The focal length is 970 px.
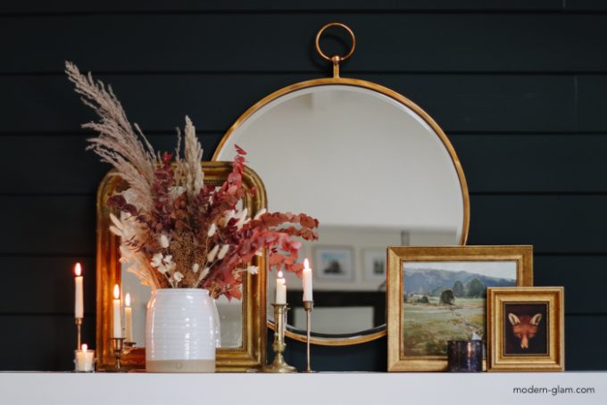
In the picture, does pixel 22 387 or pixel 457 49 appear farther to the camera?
pixel 457 49

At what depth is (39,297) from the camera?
2637 mm

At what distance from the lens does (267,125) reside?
8.70 ft

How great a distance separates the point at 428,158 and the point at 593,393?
0.76 meters

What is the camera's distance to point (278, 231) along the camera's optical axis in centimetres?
253

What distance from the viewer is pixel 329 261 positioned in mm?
2592

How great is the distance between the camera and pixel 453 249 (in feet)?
8.29

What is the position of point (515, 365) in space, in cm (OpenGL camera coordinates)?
(52, -40, -237)

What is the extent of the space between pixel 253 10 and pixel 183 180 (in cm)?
62

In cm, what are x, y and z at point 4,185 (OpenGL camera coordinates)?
(-82, 5, -268)

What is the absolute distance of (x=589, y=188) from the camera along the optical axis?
104 inches

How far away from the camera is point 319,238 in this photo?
8.52ft

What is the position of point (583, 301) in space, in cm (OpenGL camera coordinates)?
(75, -27, -261)

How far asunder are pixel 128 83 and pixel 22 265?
1.90ft

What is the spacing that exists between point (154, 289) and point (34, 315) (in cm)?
45

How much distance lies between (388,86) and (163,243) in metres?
0.80

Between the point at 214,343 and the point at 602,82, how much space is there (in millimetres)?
1295

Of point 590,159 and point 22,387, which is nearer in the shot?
point 22,387

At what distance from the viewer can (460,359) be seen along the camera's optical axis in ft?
7.75

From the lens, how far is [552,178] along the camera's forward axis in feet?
8.72
